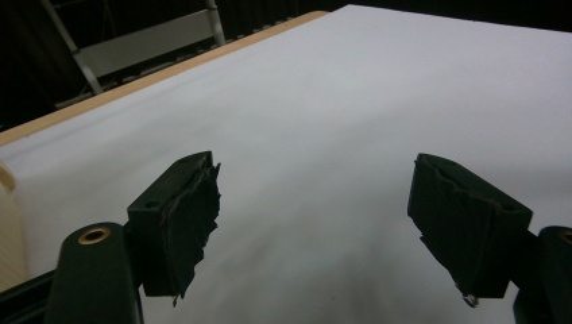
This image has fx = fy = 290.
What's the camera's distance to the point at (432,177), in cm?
8.6
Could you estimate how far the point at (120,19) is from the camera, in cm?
153.7
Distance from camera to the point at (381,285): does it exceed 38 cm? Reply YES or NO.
NO
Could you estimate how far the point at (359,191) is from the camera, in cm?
23.0
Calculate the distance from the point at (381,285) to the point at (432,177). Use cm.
11.1
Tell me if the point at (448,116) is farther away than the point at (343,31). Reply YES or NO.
NO
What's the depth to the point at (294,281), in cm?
18.1
